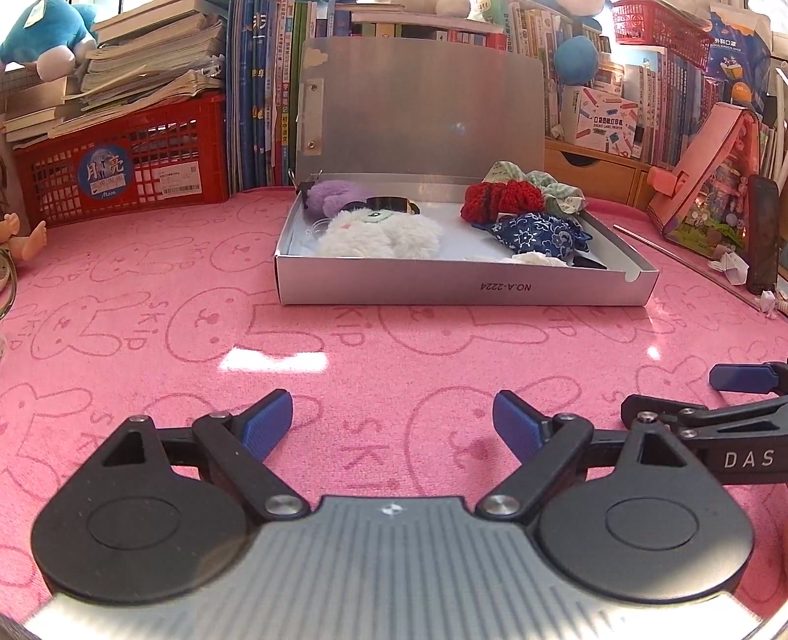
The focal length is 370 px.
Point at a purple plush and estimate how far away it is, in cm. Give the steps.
Position in the image: (330, 195)
Opposite edges: (307, 209), (355, 183)
Apparent span = sqrt((355 - 307)**2 + (209 - 183)**2) = 55 px
Physical span ~ 5.2 cm
Distance = focal length * physical span / apparent span = 370 * 5.2 / 55 = 35.0 cm
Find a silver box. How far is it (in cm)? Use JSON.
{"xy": [463, 288], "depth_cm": 23.5}
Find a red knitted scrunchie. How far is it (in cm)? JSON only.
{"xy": [500, 197], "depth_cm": 33.8}
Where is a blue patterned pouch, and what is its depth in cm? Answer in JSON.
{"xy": [535, 234], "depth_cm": 29.7}
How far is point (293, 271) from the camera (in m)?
0.217
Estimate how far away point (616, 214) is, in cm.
48.1
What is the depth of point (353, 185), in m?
0.344
